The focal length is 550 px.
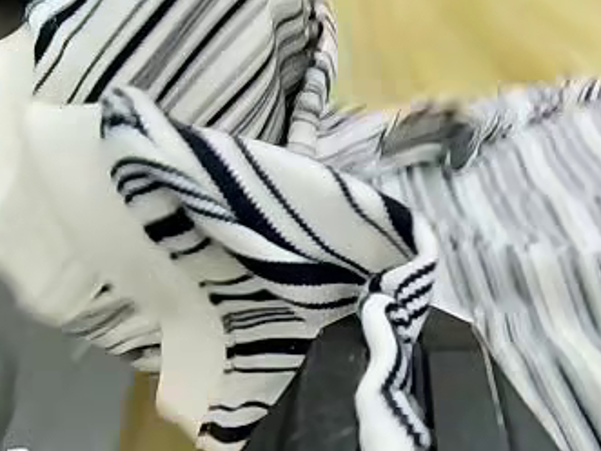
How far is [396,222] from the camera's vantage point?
3.58 inches

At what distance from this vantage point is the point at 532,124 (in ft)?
0.884

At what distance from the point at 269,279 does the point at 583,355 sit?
0.334 feet

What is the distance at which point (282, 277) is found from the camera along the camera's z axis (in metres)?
0.097

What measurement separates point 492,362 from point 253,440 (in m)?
0.031

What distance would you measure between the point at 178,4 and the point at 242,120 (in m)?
0.030

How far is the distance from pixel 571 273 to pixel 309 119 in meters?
0.097

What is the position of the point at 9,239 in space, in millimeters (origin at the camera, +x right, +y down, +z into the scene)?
(-63, 4, 137)

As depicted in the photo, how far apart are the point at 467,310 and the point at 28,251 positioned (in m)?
0.118

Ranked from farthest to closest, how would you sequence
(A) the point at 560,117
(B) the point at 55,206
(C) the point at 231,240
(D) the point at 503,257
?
(A) the point at 560,117 → (D) the point at 503,257 → (B) the point at 55,206 → (C) the point at 231,240

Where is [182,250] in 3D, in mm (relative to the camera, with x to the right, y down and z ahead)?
(-22, 5, 111)

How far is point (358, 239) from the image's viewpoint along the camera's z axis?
0.093 m

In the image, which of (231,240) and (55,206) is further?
(55,206)

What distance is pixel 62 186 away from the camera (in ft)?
0.401

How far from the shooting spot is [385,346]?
0.069 metres

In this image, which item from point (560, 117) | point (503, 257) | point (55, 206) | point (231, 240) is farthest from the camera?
point (560, 117)

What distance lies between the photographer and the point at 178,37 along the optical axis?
5.70 inches

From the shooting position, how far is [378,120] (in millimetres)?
271

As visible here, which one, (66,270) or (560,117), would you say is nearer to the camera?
(66,270)

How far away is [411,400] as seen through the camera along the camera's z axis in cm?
6.3

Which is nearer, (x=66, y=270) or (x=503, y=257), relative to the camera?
(x=66, y=270)

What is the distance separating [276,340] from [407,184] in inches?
5.80

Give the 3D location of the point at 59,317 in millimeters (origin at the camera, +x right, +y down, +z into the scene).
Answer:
(-56, 23, 144)
